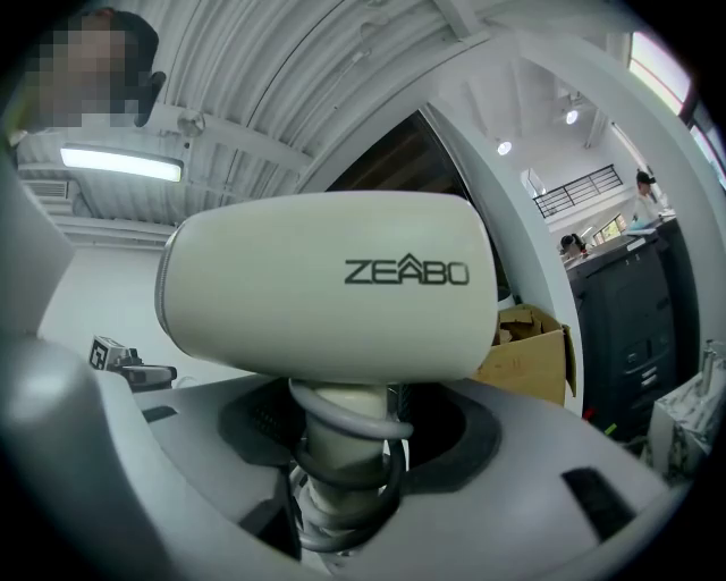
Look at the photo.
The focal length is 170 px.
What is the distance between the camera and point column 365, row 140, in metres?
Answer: 1.120 metres
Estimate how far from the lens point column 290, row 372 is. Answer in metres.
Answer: 0.059 metres
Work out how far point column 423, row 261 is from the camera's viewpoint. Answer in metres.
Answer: 0.051 metres
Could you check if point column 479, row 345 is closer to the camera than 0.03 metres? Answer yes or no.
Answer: no
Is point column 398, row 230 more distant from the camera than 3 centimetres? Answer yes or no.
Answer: yes
